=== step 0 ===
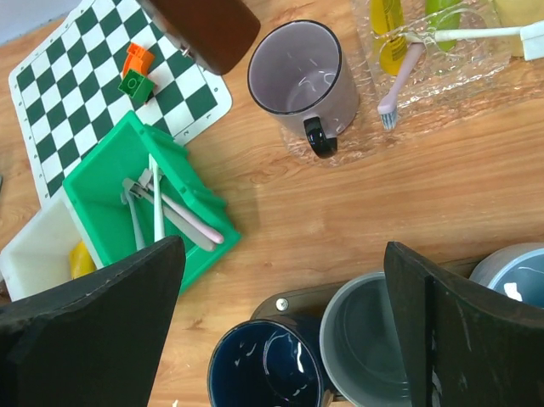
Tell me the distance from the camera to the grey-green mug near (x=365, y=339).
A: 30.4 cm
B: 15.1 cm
A
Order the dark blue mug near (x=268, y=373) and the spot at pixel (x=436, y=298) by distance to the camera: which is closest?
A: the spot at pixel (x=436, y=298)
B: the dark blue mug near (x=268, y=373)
A
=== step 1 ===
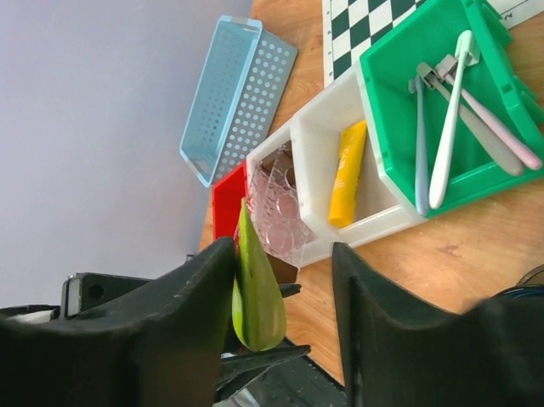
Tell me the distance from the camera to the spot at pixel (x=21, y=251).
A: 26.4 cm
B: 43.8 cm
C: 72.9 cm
C
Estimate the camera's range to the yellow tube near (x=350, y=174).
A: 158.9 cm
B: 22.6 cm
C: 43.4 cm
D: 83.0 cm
C
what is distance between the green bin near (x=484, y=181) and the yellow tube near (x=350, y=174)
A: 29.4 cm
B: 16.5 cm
B
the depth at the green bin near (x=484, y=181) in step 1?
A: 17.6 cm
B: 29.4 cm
B
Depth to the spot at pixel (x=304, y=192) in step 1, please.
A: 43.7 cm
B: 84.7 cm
A
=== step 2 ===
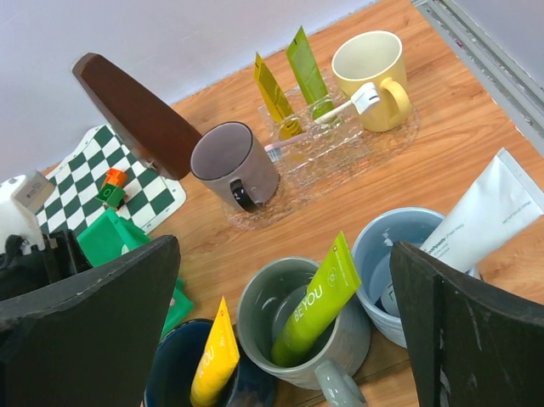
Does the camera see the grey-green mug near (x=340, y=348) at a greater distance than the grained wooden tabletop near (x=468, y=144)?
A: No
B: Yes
A
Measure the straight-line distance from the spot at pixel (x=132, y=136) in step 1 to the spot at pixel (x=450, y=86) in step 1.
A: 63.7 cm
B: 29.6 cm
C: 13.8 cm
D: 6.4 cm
A
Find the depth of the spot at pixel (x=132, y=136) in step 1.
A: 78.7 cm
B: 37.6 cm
A
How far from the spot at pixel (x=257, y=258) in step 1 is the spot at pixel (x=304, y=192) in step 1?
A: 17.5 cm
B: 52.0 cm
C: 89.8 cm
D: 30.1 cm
D
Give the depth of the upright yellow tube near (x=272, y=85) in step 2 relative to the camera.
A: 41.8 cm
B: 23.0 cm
A
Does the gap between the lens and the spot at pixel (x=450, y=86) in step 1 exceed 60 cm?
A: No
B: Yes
A
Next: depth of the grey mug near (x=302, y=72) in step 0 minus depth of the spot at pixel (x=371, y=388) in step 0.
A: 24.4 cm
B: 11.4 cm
B
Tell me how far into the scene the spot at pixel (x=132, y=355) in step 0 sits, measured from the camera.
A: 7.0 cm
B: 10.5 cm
B
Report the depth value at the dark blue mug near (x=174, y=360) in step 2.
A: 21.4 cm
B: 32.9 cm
B
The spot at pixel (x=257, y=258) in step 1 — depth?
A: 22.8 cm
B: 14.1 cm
B
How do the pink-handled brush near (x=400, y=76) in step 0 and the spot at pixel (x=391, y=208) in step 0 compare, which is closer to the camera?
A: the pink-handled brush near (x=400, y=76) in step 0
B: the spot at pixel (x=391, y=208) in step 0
A
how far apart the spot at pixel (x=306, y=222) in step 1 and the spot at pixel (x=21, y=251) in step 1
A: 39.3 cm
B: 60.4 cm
B
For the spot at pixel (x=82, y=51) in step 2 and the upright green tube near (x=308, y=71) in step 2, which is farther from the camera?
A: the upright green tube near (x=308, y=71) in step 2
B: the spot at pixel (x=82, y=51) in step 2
B
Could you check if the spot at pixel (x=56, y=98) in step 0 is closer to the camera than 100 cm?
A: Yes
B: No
A
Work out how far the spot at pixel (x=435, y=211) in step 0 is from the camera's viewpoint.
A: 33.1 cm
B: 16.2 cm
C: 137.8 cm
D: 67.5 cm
A
